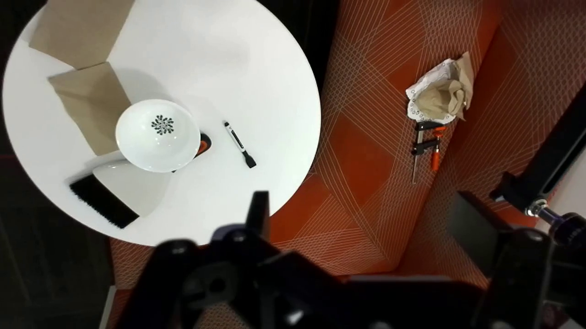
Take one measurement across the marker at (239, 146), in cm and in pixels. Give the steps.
Actual span ~ 12.4 cm
Opposite edges: (223, 122), (253, 166)
Span in pixels = sqrt((253 - 223)**2 + (166 - 122)**2) = 53 px
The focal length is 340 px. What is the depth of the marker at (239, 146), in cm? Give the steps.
Distance from the camera = focal length * actual span / span in pixels = 340 * 12.4 / 53 = 79.5 cm
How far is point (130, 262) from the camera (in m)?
1.141
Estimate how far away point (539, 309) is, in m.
0.077
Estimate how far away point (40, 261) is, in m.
1.528
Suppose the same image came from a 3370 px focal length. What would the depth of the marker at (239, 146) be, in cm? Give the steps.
Distance from the camera = focal length * actual span / span in pixels = 3370 * 12.4 / 53 = 788.5 cm
